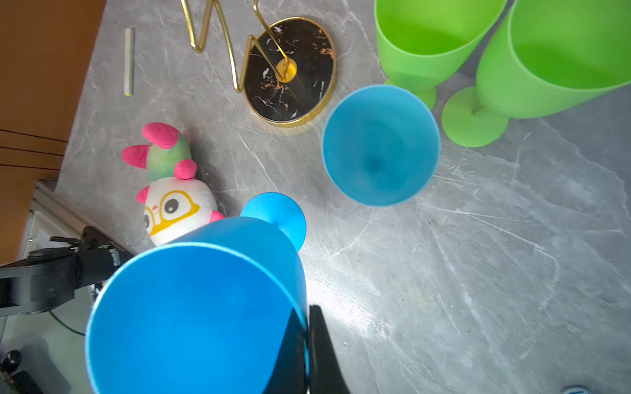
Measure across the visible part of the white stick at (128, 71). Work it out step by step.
True span ≈ 13.5 cm
Endpoints: (128, 96), (129, 28)
Span in the image = √((129 − 128)² + (96 − 28)²) = 68 px
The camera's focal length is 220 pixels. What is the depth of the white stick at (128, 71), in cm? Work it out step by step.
Depth = focal length × true span ÷ span in the image = 220 × 13.5 ÷ 68 = 43.7 cm
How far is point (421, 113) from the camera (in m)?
0.160
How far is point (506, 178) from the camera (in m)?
0.275
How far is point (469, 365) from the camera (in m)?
0.281
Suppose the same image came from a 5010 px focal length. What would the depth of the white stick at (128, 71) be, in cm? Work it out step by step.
Depth = focal length × true span ÷ span in the image = 5010 × 13.5 ÷ 68 = 994.6 cm
